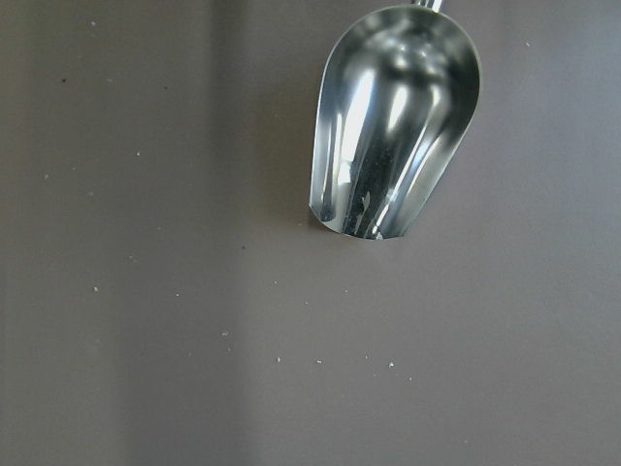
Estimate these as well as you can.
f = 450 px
Query: I need to know: is point (308, 56) over 20 centimeters from the camera?
Result: yes
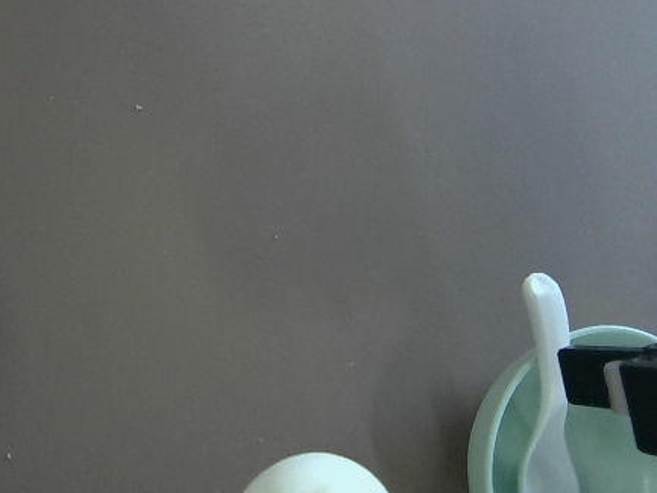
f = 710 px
Query: I need to know: is point (445, 155) over 20 centimeters from the camera?
Result: yes
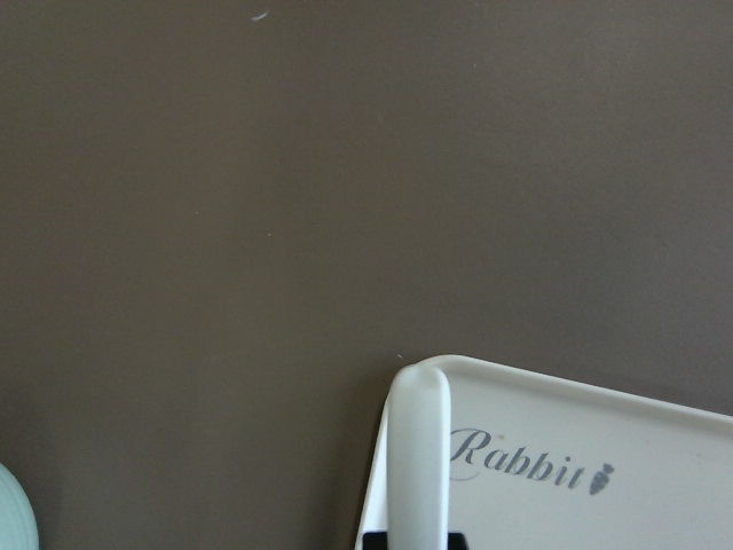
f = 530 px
Query: I need to know: is point (259, 92) over 10 centimeters from the camera?
Result: yes
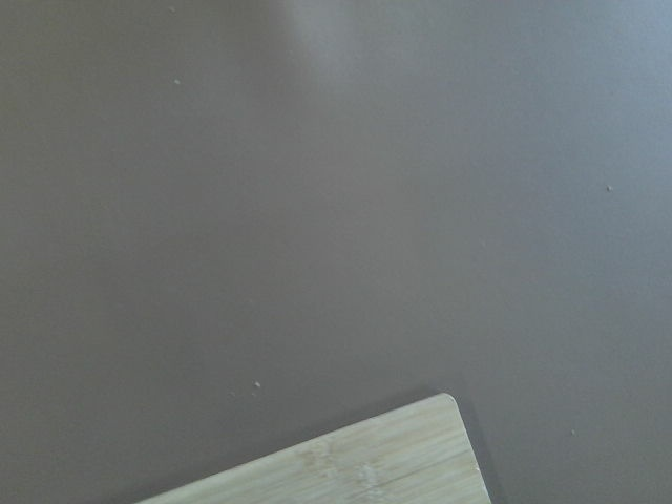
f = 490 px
Query: I need to know: is point (61, 318) over 40 centimeters from the camera?
Result: no
